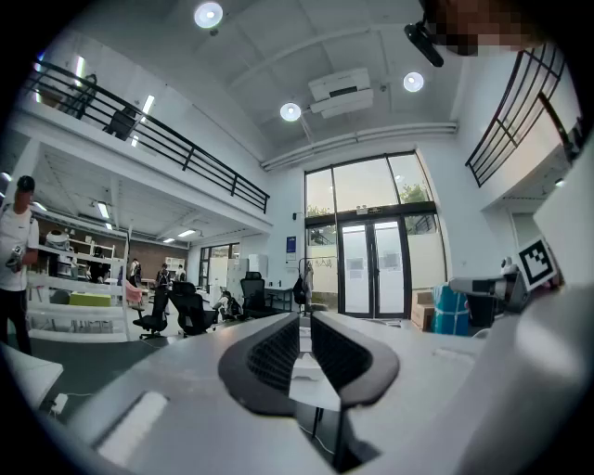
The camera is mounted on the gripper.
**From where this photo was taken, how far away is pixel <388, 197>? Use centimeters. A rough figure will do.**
295 centimeters

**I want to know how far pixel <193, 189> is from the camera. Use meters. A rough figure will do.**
1.96 meters

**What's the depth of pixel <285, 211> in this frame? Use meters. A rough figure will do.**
3.81 meters

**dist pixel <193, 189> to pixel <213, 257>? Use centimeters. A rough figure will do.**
369 centimeters

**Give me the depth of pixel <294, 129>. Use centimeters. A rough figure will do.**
358 centimeters

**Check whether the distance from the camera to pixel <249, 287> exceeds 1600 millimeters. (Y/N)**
Y

